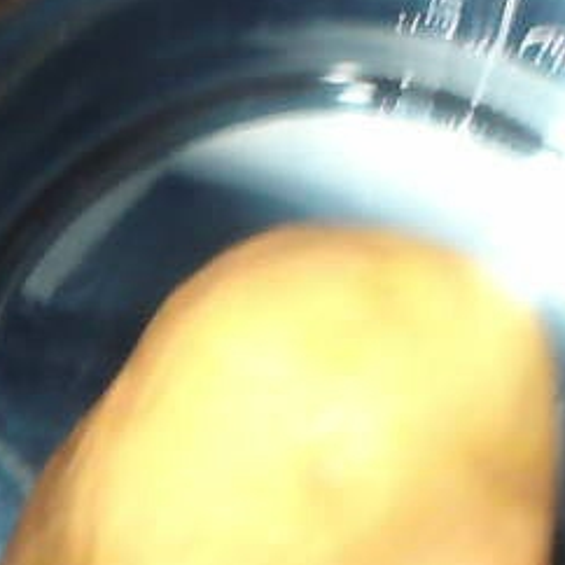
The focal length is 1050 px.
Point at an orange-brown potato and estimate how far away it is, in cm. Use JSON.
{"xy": [307, 482], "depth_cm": 10.3}
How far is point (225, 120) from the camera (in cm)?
18.3
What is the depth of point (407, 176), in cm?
18.1
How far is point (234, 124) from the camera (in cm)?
18.3
